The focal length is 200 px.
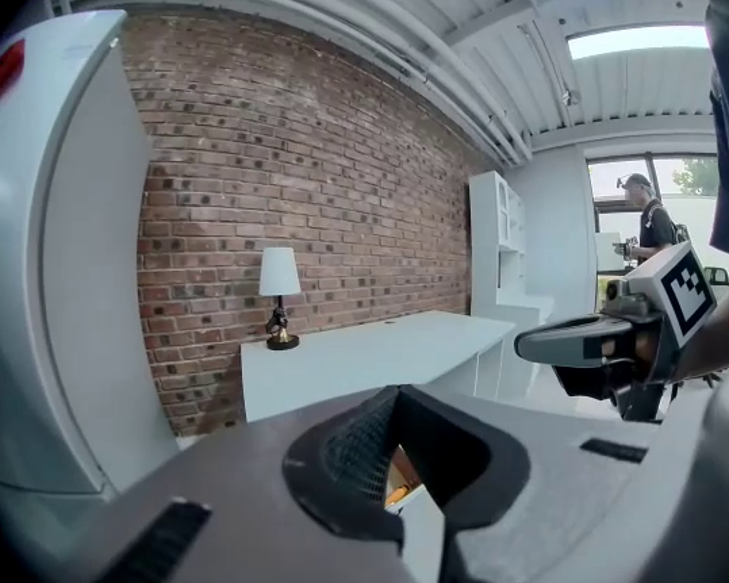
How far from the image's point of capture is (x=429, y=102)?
54.14 inches

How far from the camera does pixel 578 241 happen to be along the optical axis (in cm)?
167.1

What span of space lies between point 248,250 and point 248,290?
165 mm

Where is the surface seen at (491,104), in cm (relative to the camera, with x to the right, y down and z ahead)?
(107.5, -168.4, 119.9)

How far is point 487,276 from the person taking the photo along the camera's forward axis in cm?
158.5

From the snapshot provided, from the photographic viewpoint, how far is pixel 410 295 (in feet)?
4.51

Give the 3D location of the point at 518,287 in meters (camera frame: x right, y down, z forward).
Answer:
(1.770, -0.037, 1.963)

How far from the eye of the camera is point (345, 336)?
3.153ft

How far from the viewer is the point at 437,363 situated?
2.057 ft

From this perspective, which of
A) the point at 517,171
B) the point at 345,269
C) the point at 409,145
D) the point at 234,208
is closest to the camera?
the point at 234,208

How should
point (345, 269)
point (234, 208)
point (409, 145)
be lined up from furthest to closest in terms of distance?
point (409, 145) → point (345, 269) → point (234, 208)

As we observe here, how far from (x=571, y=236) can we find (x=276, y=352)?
318.4 cm

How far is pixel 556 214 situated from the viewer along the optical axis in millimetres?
1839

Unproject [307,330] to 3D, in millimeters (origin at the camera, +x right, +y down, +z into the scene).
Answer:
(-280, 192, 996)

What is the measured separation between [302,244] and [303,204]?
0.19 meters

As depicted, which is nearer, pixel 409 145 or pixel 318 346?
pixel 318 346

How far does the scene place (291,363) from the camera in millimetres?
671

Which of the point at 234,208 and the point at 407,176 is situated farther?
the point at 407,176

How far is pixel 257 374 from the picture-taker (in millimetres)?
580

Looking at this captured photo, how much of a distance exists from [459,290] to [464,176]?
1154 millimetres

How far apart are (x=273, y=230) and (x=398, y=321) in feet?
2.71

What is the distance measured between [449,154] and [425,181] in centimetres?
55.5

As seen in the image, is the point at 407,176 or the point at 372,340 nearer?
the point at 372,340
